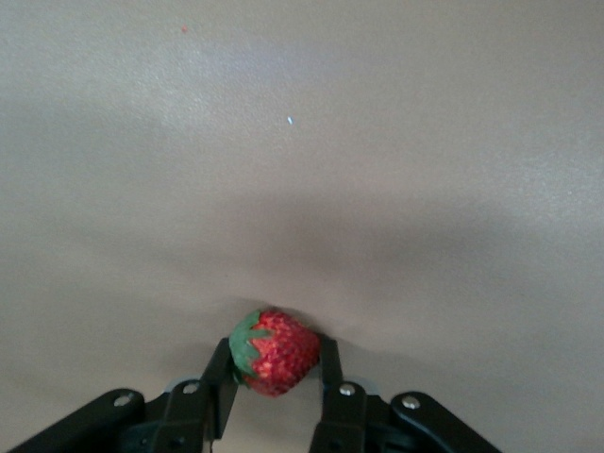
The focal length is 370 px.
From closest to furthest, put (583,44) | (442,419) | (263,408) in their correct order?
(442,419)
(583,44)
(263,408)

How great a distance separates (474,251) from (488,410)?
7.4 centimetres

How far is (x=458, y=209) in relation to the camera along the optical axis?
0.481ft

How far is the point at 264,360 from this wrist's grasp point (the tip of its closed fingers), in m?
0.031

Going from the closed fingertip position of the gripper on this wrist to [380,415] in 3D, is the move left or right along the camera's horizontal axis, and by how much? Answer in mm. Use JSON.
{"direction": "right", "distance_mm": 34}

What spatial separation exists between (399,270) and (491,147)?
0.060 metres

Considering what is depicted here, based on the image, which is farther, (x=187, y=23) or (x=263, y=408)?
(x=263, y=408)

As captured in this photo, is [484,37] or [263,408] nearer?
[484,37]

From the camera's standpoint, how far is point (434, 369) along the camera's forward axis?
0.159 metres

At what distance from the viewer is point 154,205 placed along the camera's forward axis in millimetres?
150

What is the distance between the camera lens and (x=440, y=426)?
0.098 metres

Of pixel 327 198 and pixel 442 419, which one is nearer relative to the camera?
pixel 442 419

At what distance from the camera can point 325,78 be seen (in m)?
0.139

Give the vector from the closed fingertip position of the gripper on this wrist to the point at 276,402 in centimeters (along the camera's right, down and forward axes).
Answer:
(-0.2, 1.9, 0.0)

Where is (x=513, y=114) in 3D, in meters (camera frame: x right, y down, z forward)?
(0.081, -0.044, 0.139)

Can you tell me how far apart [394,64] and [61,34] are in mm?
128

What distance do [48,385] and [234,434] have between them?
88 millimetres

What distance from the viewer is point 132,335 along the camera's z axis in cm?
16.0

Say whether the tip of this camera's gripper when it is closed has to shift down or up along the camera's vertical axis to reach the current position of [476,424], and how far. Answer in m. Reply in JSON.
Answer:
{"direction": "down", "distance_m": 0.029}

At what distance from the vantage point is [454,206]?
146 mm

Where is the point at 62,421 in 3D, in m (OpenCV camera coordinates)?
(-0.068, 0.054, 0.102)

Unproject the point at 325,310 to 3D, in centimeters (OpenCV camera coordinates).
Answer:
(0.9, 3.5, 15.6)

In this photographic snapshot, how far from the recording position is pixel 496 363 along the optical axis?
158 mm

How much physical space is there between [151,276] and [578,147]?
180 millimetres

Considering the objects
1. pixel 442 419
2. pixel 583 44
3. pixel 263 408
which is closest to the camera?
pixel 442 419

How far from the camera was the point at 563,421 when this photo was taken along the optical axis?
0.162 m

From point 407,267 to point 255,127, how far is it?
84 mm
